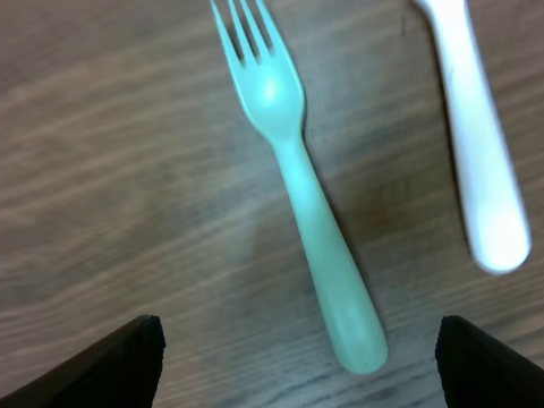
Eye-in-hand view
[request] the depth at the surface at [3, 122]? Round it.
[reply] About 7 inches from the camera.
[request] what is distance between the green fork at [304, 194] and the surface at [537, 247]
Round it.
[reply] Looks like 4 inches.
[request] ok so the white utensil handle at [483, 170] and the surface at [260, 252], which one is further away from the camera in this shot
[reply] My answer is the surface at [260, 252].
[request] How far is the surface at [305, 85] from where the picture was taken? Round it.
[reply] The depth is 6 inches.
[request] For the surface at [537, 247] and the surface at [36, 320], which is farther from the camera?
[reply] The surface at [36, 320] is the farther one.
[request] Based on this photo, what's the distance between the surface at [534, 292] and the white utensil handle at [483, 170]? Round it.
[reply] Just about 2 inches.
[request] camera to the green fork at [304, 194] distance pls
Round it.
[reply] About 6 inches from the camera.
